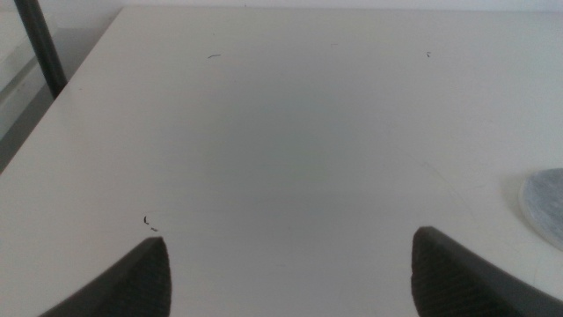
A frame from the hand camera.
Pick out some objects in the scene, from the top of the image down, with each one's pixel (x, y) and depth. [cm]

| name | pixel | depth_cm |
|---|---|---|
| black metal pole | [40, 32] | 36.8 |
| gray round disc | [541, 195] | 29.1 |

